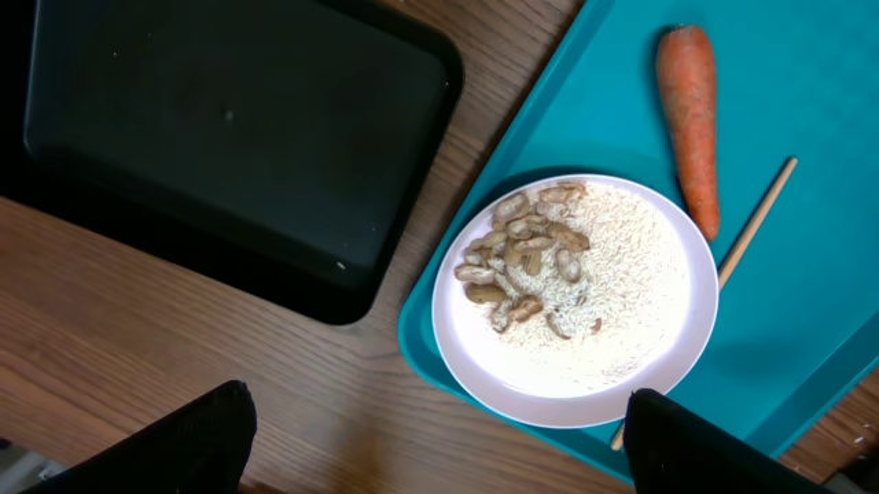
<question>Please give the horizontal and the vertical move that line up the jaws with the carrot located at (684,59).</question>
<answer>5.2 inches right, 2.3 inches up.</answer>
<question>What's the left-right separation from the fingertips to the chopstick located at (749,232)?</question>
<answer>8.0 inches right.</answer>
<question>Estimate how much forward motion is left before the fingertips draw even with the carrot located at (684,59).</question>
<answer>7.4 inches.</answer>
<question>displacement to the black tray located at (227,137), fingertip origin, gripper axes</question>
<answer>5.4 inches left, 0.4 inches up, 8.6 inches forward.</answer>
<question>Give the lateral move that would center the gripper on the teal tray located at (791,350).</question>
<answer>10.0 inches right.</answer>
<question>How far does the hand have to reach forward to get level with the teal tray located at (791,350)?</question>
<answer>7.2 inches.</answer>
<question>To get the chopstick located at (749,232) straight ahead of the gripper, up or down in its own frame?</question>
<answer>Down.</answer>
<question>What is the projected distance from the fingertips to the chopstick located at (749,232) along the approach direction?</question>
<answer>7.6 inches.</answer>
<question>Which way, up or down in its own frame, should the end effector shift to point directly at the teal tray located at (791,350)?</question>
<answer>Down.</answer>
